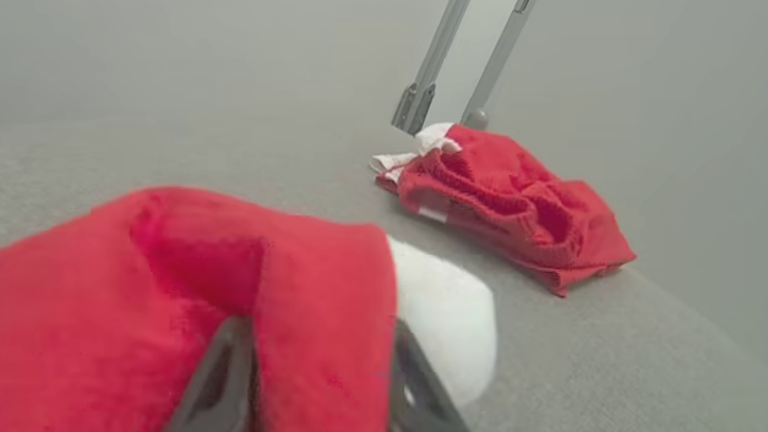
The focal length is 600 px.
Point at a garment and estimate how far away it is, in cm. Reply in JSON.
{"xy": [469, 182], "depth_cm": 38.2}
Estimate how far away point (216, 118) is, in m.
0.446
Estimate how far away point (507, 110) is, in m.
1.109
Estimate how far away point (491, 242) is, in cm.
38.0
